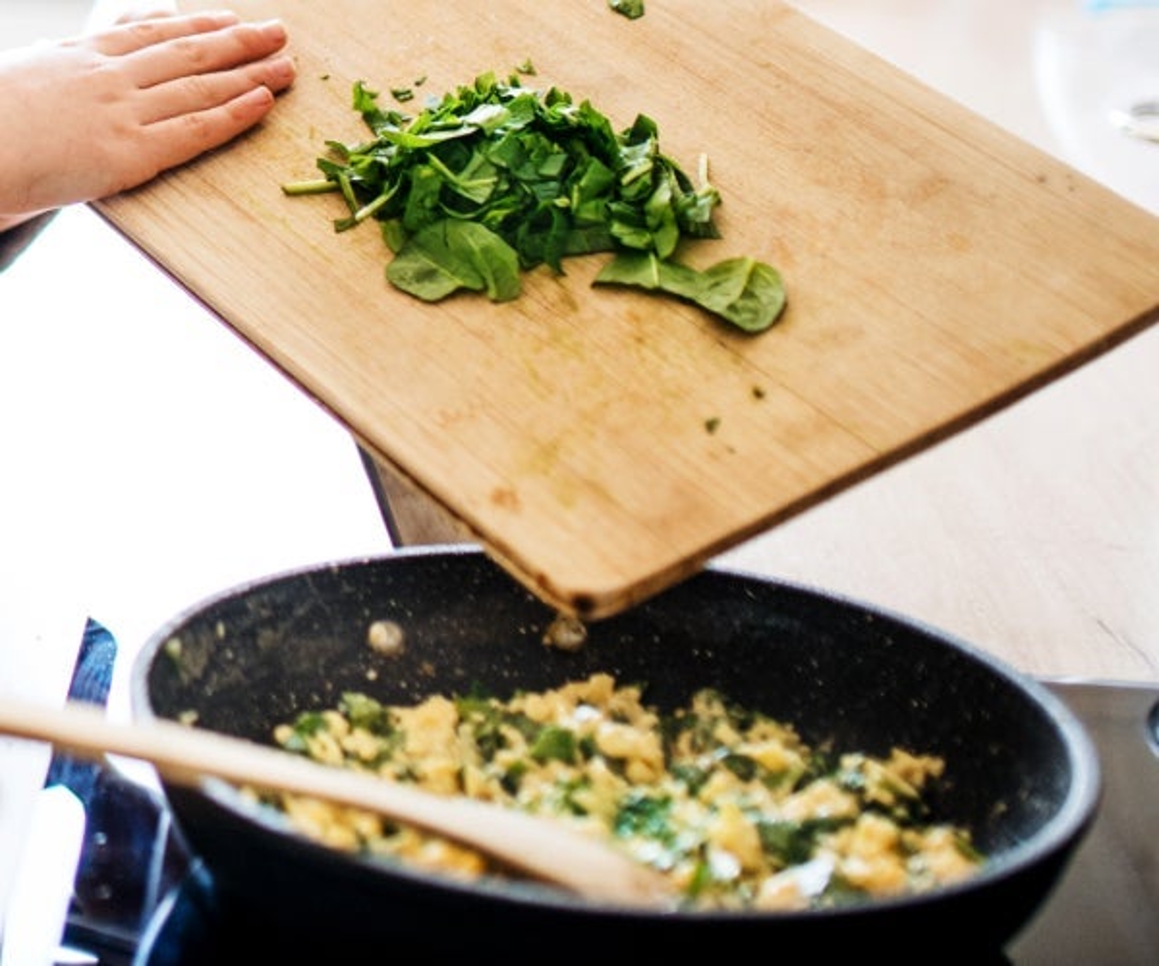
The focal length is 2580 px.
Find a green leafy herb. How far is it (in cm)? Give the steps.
Location: (530, 198)
Edges: (329, 147), (777, 275)
Span in the image = √((777 − 329)² + (275 − 147)²) = 466 px
True span ≈ 16.4 cm
Depth = focal length × true span ÷ span in the image = 2580 × 16.4 ÷ 466 = 90.8 cm
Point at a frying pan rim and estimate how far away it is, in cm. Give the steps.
Location: (555, 899)
Edges: (138, 713), (1096, 791)
Span in the image = √((1096 − 138)² + (791 − 713)²) = 961 px
True span ≈ 27.0 cm
Depth = focal length × true span ÷ span in the image = 2580 × 27.0 ÷ 961 = 72.5 cm
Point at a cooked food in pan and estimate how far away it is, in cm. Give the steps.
Location: (646, 789)
Edges: (281, 737), (964, 835)
Span in the image = √((964 − 281)² + (835 − 737)²) = 690 px
True span ≈ 21.1 cm
Depth = focal length × true span ÷ span in the image = 2580 × 21.1 ÷ 690 = 78.9 cm
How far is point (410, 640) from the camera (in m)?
0.832
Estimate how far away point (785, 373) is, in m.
0.839
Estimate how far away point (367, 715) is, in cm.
80.6
